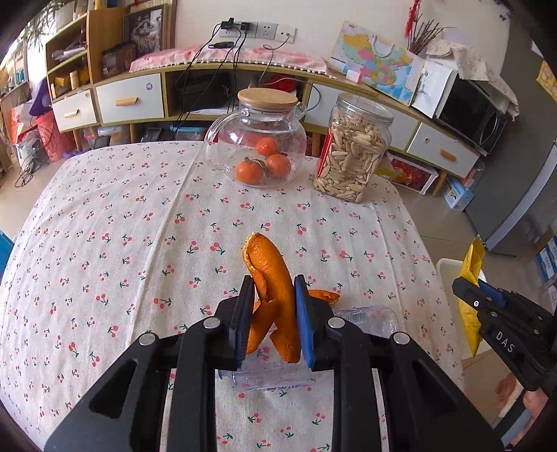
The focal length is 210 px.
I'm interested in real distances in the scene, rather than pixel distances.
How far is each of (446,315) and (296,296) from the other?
0.289 meters

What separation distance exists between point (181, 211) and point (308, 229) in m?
0.169

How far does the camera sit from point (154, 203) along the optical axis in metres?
0.264

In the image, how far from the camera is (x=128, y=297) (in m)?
0.183

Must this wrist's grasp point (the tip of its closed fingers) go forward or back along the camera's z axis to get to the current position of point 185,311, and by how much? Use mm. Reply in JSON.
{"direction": "forward", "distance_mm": 63}

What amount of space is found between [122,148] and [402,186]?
118.2cm

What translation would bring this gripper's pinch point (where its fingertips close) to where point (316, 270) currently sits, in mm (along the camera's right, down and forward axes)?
(50, 12, 114)

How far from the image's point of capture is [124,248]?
8.53 inches

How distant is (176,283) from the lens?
0.209m

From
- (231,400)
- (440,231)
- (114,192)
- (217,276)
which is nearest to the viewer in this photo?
(231,400)

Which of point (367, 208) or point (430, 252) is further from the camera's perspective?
point (430, 252)

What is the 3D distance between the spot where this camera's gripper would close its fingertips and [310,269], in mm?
123

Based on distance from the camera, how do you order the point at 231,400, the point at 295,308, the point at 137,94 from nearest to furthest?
1. the point at 295,308
2. the point at 231,400
3. the point at 137,94

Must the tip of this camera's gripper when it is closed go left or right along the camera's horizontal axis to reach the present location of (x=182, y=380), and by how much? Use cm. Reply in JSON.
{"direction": "left", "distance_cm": 2.6}

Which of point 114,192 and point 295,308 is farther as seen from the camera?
point 114,192

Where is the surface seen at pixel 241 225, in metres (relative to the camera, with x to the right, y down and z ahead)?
(-0.041, -0.006, 0.270)

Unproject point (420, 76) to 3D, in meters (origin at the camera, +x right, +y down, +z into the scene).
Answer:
(0.670, -0.703, 0.613)

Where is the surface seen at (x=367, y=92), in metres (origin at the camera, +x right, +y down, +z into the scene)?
(0.343, -0.509, 0.620)

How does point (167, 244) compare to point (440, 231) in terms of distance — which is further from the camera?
point (440, 231)

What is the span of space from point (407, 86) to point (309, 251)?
38.28 inches

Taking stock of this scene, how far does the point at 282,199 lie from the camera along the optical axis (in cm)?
30.8

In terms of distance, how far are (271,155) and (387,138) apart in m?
0.170

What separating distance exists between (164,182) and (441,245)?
1057mm

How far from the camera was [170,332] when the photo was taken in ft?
0.573

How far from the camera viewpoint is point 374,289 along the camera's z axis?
238 millimetres

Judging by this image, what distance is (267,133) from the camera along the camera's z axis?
0.268m

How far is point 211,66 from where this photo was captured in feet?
1.857
